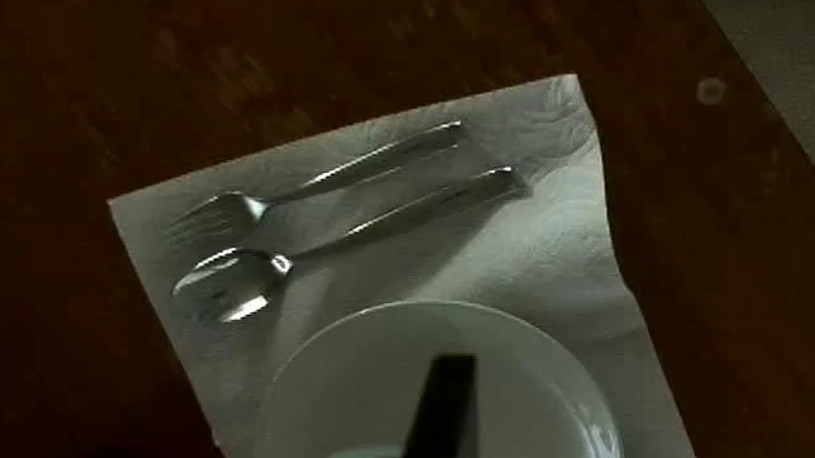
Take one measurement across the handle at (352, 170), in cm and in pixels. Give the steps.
Actual span ≈ 11.6 cm
Endpoints: (274, 202), (462, 127)
Span in pixels = √((462 − 274)² + (202 − 127)²) = 202 px
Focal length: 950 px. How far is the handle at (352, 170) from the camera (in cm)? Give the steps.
Distance = focal length × actual span / span in pixels = 950 × 11.6 / 202 = 54.6 cm
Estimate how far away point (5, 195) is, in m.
0.540
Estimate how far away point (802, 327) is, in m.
0.555
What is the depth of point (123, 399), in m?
0.584
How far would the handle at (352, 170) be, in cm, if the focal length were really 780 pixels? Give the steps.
Distance = focal length × actual span / span in pixels = 780 × 11.6 / 202 = 44.8 cm
